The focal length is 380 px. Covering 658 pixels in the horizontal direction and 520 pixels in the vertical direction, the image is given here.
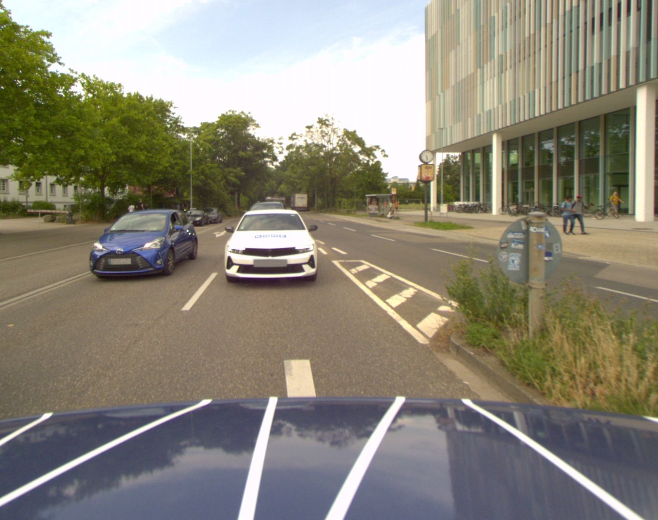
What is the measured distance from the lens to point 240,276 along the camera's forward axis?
21.7 ft

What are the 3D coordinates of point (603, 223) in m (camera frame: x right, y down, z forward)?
(15.67, -2.31, 24.60)

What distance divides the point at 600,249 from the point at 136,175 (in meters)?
26.7

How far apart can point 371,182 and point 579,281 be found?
67.1 meters

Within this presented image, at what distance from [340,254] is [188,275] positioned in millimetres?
5069

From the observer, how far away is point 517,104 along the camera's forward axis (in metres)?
34.0

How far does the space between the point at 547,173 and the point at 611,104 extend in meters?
10.4

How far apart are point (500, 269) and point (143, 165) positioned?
90.8 feet

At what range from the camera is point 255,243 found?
687cm

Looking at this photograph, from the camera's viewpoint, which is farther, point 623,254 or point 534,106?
point 534,106

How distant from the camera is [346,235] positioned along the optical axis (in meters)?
19.2

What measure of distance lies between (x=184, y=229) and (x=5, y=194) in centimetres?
3946

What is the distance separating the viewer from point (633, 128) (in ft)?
96.2

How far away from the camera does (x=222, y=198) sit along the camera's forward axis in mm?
42029

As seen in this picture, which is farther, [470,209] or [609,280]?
[470,209]

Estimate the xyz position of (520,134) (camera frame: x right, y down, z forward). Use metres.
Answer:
(18.99, -12.91, 40.24)

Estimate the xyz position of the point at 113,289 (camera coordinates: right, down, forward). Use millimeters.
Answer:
(-4505, 618, 7361)

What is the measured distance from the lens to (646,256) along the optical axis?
12792 millimetres

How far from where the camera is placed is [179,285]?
771cm

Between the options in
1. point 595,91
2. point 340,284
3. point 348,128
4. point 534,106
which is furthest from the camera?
point 348,128

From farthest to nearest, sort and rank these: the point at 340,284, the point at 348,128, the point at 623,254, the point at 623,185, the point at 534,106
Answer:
1. the point at 623,185
2. the point at 348,128
3. the point at 534,106
4. the point at 623,254
5. the point at 340,284

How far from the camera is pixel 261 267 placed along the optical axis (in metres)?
7.00

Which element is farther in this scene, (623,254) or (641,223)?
(641,223)
